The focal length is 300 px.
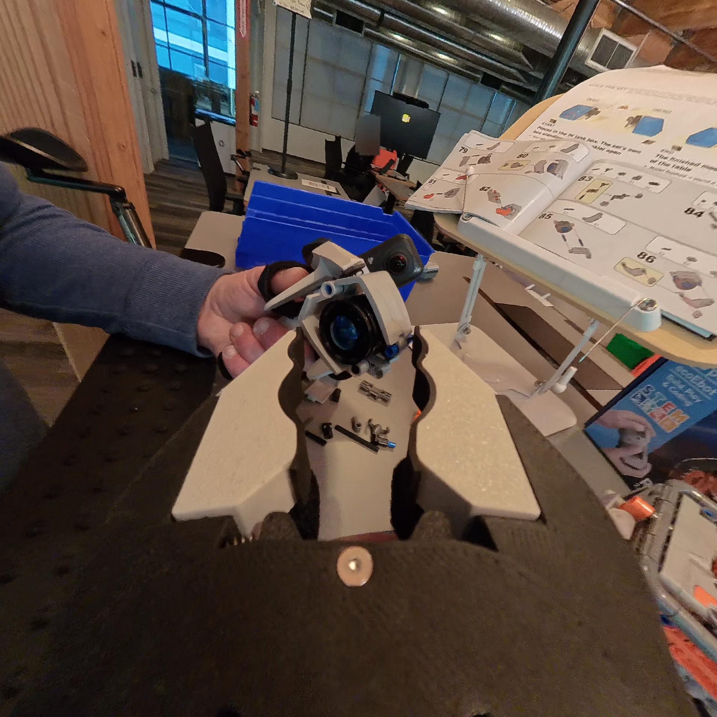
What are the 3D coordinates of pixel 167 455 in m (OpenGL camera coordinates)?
(-0.046, -0.023, -0.072)

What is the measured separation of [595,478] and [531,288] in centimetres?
219.4

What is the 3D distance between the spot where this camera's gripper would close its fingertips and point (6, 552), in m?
0.218

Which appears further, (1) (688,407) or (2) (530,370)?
(2) (530,370)

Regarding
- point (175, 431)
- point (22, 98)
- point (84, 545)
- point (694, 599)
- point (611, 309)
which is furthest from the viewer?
point (22, 98)

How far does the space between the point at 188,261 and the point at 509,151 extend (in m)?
0.392

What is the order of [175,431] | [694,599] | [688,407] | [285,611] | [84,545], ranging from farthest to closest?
[688,407] > [175,431] > [84,545] > [694,599] > [285,611]

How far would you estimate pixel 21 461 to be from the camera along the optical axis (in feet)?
0.621

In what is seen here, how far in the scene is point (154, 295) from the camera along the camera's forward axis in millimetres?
262

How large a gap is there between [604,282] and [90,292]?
44.2 cm

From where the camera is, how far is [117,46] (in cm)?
51.0

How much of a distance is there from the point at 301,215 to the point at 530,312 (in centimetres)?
52.1

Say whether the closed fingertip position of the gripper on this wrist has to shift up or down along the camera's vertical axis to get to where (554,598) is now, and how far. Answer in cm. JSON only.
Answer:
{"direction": "down", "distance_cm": 5.2}

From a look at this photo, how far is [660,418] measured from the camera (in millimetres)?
307

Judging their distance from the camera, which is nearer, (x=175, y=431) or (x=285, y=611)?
(x=285, y=611)

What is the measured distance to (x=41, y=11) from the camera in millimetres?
386

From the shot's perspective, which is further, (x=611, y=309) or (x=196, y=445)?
(x=611, y=309)

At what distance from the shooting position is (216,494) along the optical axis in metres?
0.064

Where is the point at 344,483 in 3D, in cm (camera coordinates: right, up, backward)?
(-1.1, -10.5, -25.4)

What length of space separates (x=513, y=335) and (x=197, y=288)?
0.506m

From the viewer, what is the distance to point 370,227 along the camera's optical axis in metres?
0.625

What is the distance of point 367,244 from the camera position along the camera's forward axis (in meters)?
0.438

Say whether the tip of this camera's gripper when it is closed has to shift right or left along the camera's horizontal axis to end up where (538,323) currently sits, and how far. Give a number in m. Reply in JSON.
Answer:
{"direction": "right", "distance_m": 0.368}

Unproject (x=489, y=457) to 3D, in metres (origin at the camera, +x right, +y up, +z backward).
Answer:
(0.032, -0.024, -0.073)

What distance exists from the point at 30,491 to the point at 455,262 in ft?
2.706

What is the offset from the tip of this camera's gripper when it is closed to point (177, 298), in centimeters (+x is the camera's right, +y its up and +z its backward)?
(-15.9, 3.7, -11.1)

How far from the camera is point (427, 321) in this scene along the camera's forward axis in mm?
506
